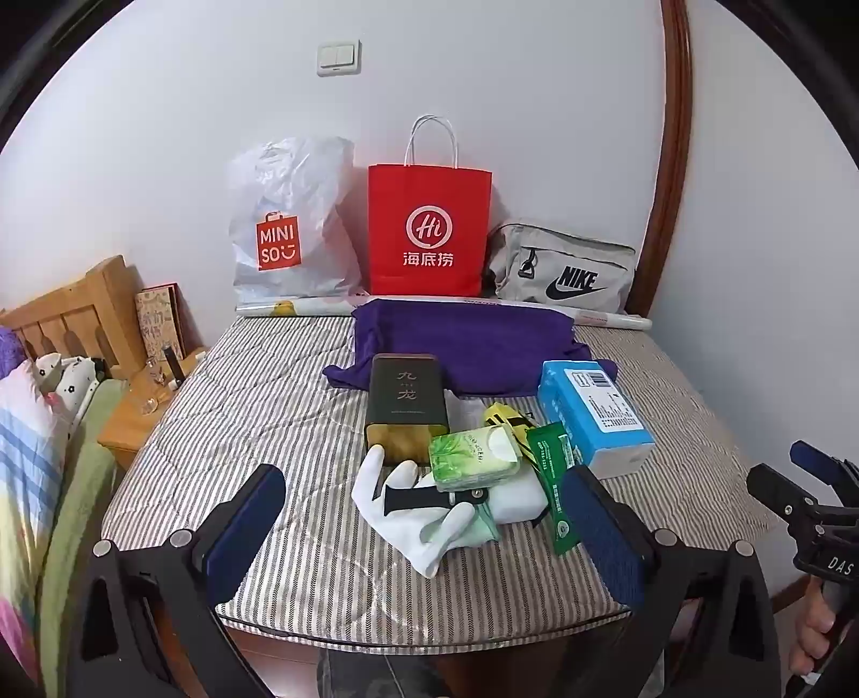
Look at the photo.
Operator: Would pushing the black logo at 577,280 to the right, as seen from the camera, move it toward the white fabric glove?
Robot: No
Operator: If someone at the camera is told to take the leftmost of the two, which do they pick, the black logo or the white fabric glove?
Robot: The white fabric glove
Operator: Centered and lined up on top of the soft green tissue pack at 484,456, would the white plastic shopping bag at 290,241 extend past both ends of it?
Robot: Yes
Operator: With scissors working up from the picture's bottom, which of the white fabric glove or the black logo do they reach first?
Robot: The white fabric glove
Operator: To approach the white plastic shopping bag at 290,241, should a gripper at the image's centre head right or left in the picture?
Robot: Left
